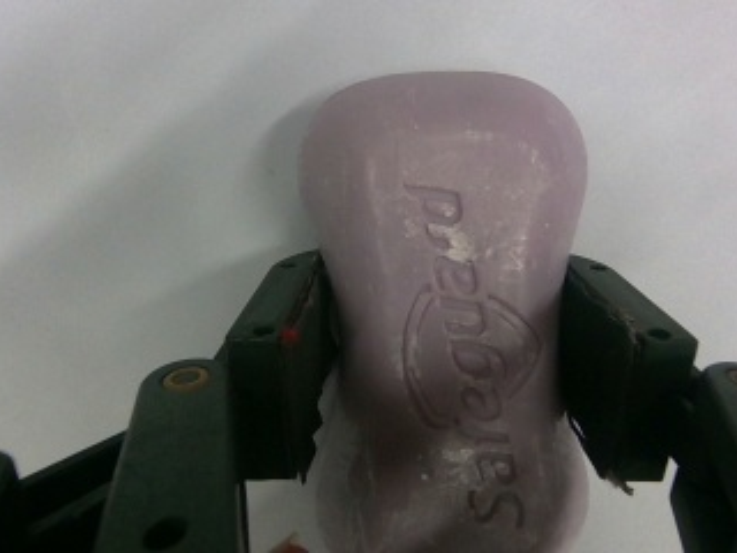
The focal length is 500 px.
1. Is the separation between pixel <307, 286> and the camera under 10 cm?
Yes
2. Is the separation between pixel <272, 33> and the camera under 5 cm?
No
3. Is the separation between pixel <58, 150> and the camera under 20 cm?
Yes
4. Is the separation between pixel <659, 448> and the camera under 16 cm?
Yes
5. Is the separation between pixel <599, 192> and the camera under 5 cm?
No
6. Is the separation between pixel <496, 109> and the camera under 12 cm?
Yes
